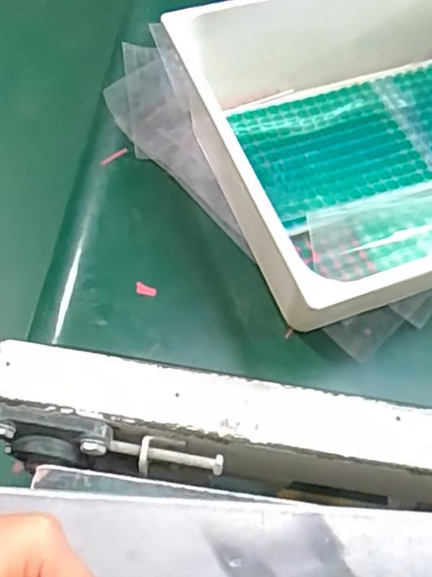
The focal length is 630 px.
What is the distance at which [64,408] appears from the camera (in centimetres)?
46.6

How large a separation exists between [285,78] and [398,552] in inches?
17.58

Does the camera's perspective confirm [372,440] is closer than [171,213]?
Yes

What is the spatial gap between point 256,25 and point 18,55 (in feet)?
3.77

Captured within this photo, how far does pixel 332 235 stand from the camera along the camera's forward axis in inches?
21.75

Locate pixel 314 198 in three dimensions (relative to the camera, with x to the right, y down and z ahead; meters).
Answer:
(0.086, -0.079, 0.550)

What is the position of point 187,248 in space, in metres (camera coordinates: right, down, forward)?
(-0.025, -0.036, 0.544)

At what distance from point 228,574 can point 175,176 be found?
1.141 ft

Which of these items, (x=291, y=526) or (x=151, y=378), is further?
(x=151, y=378)

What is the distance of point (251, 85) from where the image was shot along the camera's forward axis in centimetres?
61.4

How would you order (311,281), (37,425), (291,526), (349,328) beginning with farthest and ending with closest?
(349,328) > (37,425) > (311,281) > (291,526)

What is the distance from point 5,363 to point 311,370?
0.770 feet

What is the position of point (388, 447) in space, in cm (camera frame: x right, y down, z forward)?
(12.5, 11.4, 48.0)

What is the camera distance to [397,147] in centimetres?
59.5

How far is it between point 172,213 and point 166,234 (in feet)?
0.07

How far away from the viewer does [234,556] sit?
1.059ft

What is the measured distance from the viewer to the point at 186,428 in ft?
1.54

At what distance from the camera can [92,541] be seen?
1.045ft

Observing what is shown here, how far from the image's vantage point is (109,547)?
0.32 meters

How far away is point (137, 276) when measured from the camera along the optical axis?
52.5 cm

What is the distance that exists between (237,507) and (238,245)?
0.848 feet

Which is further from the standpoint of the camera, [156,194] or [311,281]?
[156,194]

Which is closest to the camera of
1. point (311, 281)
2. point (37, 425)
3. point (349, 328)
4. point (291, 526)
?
point (291, 526)
